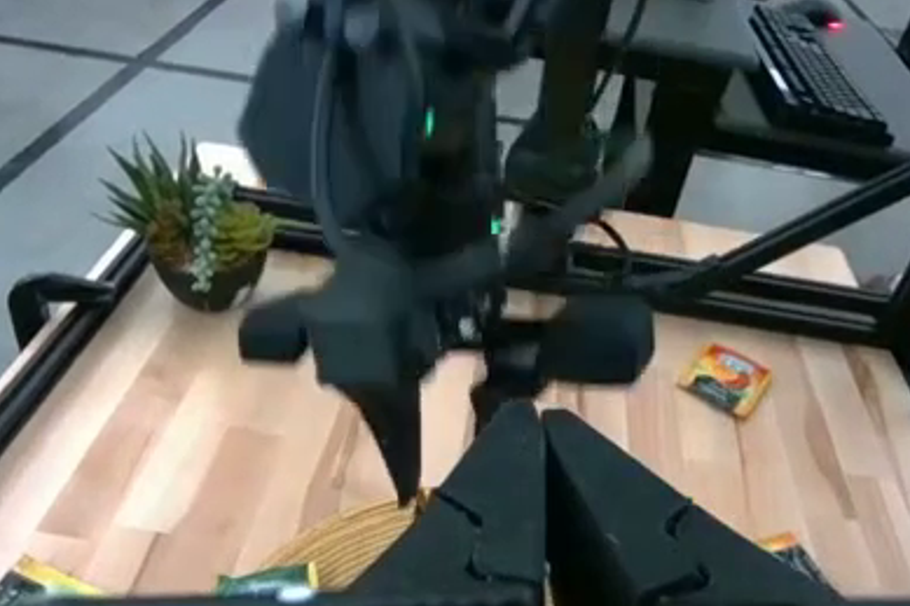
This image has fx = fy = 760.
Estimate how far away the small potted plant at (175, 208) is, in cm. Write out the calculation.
Real span ≈ 14.8 cm
Edge pixels: (122, 155), (251, 284)
Span in pixels = sqrt((251 - 122)^2 + (284 - 155)^2) = 182 px
Depth = focal length * real span / span in pixels = 760 * 14.8 / 182 = 61.8 cm
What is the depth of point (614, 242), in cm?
81.7
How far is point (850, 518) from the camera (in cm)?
57.6
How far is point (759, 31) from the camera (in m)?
1.16
